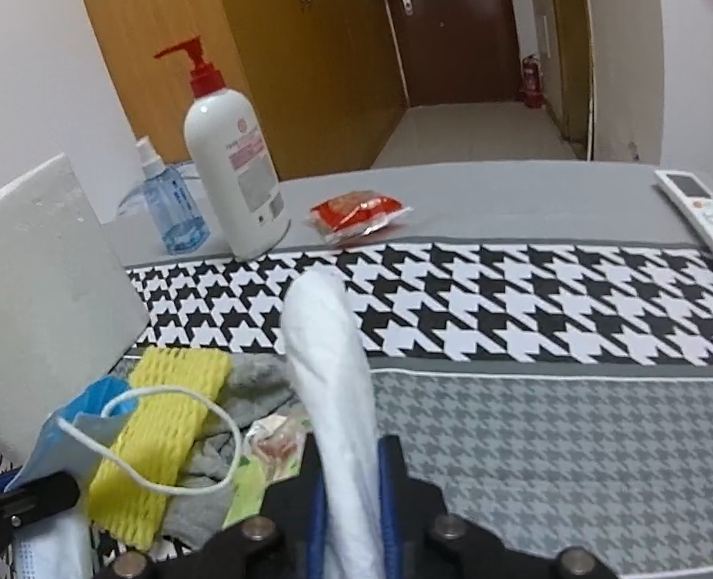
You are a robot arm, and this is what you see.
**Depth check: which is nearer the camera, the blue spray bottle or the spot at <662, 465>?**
spot at <662, 465>

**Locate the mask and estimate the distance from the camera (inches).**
<74, 427>, 4.7 in

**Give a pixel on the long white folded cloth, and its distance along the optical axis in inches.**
<337, 379>, 4.2 in

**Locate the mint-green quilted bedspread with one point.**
Not visible.

